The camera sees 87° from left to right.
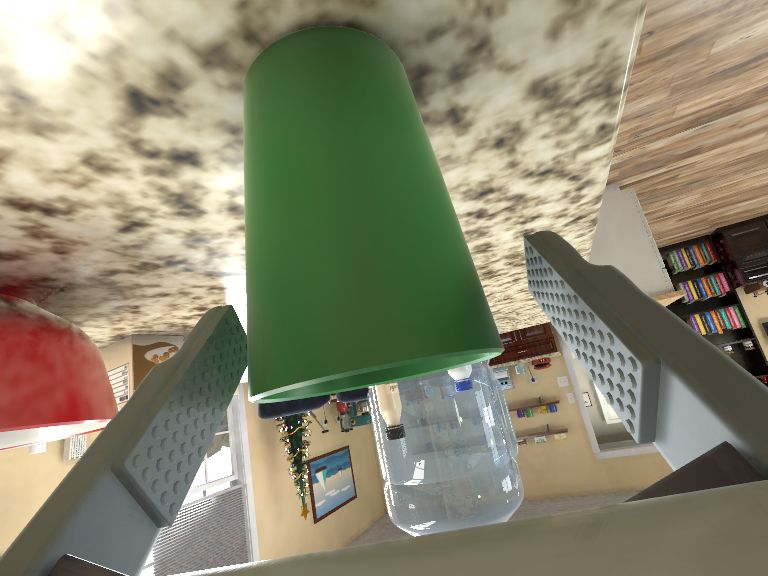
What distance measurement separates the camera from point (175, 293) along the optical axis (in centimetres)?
32.0

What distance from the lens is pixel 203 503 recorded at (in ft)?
9.950

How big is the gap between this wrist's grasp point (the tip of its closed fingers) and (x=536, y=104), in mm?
115

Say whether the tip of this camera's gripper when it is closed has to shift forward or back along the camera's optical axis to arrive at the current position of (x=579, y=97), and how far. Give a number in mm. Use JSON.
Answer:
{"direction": "forward", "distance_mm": 35}

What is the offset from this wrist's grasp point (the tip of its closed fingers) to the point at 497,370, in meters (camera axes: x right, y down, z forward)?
(1.334, 0.965, 4.596)

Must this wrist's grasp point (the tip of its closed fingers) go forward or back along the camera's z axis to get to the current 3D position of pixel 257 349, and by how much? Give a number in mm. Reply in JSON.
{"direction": "back", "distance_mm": 44}

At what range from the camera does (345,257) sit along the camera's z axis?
9.6 cm

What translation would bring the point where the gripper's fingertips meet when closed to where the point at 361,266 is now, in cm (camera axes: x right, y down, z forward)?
(-0.4, -0.9, -5.2)

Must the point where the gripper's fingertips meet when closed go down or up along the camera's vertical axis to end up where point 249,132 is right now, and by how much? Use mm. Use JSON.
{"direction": "up", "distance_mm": 51}

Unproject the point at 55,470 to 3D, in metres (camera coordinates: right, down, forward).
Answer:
(-1.820, 1.011, 2.239)

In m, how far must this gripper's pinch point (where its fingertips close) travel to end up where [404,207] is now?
0.050

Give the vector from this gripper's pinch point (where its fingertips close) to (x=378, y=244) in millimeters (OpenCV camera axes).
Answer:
(0, -14, -49)

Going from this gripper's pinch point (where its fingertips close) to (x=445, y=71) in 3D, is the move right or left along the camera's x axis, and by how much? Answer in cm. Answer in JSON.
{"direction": "right", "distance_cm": 2.5}

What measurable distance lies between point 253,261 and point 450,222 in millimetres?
56

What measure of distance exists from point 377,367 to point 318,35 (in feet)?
0.328

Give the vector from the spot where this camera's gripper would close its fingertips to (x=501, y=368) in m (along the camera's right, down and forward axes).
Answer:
(1.376, 0.938, 4.582)

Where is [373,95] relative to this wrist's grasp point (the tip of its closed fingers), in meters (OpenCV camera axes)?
(-0.001, -0.059, -0.030)

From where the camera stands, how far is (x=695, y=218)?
11.946 ft

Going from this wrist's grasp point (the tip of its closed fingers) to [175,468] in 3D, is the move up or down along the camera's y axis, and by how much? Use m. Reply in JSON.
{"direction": "down", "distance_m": 0.041}

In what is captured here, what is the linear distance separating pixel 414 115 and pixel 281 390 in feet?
0.296
